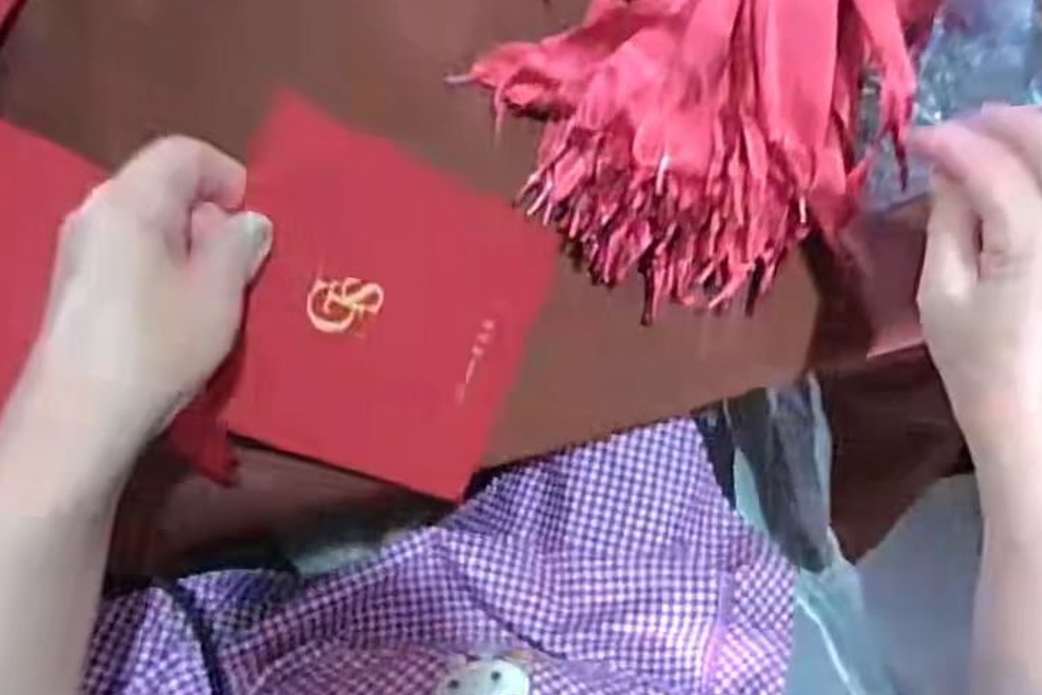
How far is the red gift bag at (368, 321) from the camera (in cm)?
37.4
